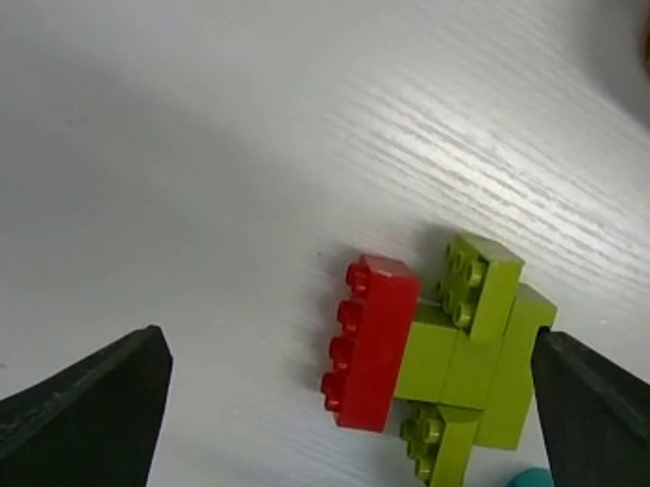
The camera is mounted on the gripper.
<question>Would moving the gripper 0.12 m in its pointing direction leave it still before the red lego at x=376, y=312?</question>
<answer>no</answer>
